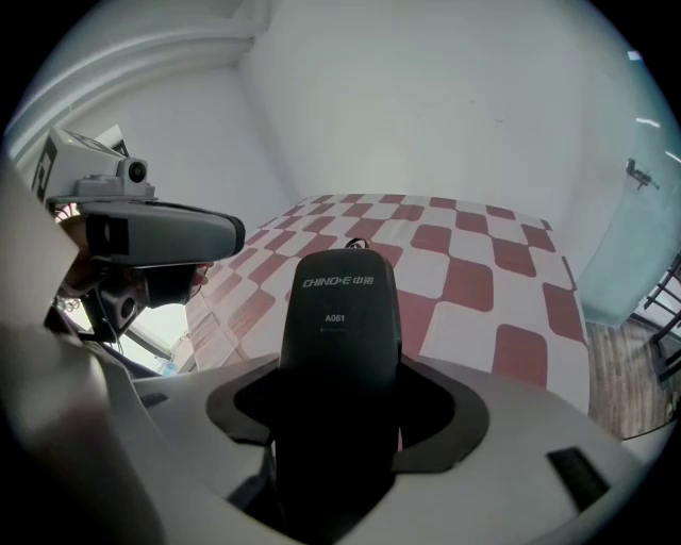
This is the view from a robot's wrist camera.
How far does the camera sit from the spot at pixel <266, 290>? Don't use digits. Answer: Twenty-seven centimetres
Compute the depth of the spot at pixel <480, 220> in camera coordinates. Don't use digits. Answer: Twenty-six centimetres
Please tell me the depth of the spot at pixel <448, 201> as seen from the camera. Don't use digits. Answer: Thirty-four centimetres
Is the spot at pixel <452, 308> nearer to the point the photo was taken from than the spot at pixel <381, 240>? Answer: Yes
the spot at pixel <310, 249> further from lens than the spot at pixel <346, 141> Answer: No
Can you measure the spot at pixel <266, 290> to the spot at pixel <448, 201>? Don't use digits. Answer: Forty-six centimetres
